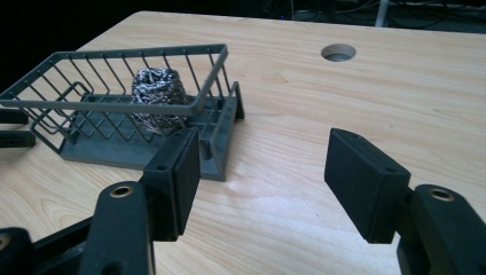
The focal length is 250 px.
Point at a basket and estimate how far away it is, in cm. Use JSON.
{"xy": [85, 120], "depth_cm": 32.7}
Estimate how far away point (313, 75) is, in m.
0.35
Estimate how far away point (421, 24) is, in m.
1.52
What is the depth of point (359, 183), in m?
0.08
